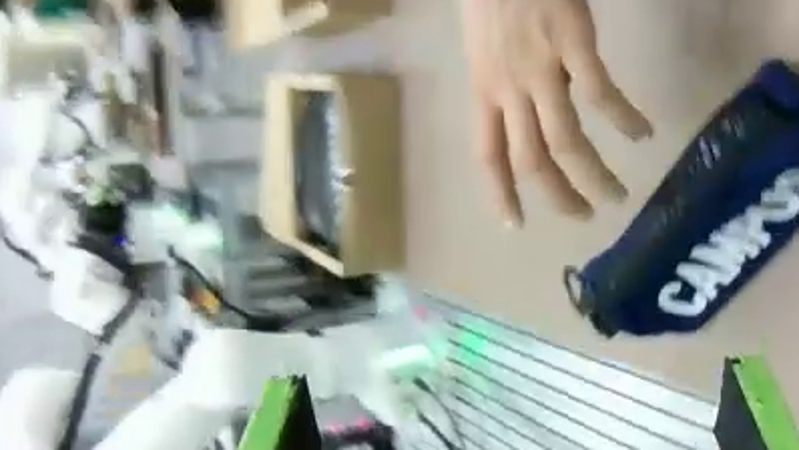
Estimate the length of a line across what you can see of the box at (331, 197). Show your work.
Physical size ≈ 24.8 cm
Opposite edges: (331, 75), (331, 272)
Size in pixels = 272 - 75 = 197 px
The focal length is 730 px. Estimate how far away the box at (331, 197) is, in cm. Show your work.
Depth = focal length · physical size / size in pixels = 730 · 24.8 / 197 = 91.9 cm
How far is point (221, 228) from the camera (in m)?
2.64
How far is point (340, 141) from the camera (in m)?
0.86
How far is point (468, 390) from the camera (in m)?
1.09
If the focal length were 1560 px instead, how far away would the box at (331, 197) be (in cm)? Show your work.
Depth = focal length · physical size / size in pixels = 1560 · 24.8 / 197 = 196.4 cm
